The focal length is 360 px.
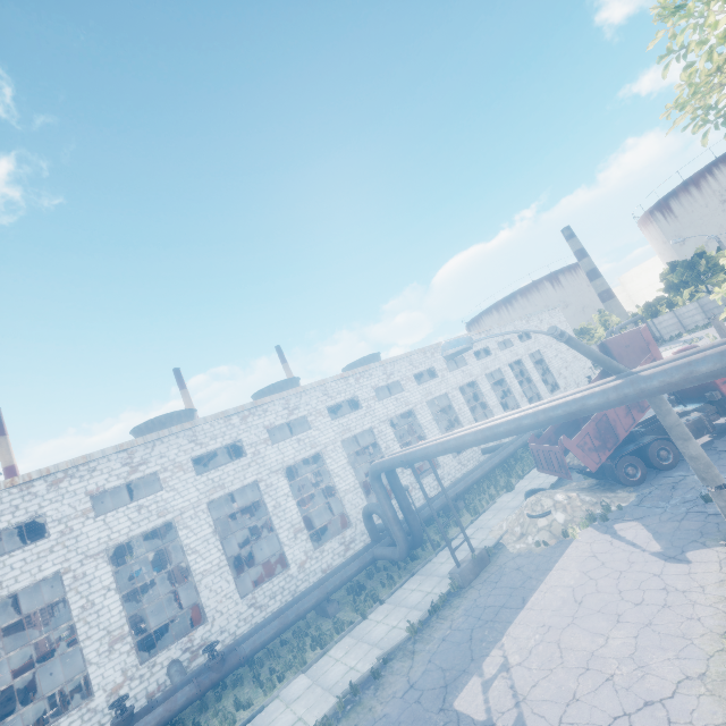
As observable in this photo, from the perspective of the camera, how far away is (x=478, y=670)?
9.47 meters

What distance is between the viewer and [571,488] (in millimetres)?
17438

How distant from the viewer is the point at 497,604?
11812 millimetres

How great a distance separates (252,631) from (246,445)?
9.19m

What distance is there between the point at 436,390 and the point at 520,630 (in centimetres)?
2198

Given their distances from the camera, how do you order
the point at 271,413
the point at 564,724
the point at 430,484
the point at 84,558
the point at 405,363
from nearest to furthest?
the point at 564,724 → the point at 84,558 → the point at 271,413 → the point at 430,484 → the point at 405,363

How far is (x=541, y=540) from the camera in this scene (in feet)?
47.0

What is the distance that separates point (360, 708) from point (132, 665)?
11673mm

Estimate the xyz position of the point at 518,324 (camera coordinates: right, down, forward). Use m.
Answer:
(18.48, -4.50, 43.00)

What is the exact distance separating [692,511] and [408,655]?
10.2 m

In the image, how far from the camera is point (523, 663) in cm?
906

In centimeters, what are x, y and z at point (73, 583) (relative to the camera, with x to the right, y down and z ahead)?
(-1241, 945, 1555)

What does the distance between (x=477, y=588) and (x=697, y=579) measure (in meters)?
6.53

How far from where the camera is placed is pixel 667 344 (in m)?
51.4

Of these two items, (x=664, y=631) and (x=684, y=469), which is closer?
(x=664, y=631)

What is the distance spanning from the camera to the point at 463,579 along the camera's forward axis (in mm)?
13633

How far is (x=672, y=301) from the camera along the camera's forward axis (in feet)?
188

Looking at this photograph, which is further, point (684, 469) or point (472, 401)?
point (472, 401)

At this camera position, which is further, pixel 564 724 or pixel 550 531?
pixel 550 531

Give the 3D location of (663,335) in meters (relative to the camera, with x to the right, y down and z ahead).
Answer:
(46.44, -4.30, 56.19)

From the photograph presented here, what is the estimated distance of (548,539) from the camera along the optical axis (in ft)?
46.5

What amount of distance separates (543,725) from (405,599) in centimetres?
806

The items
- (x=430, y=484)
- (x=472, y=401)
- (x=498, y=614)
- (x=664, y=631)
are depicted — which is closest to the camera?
(x=664, y=631)
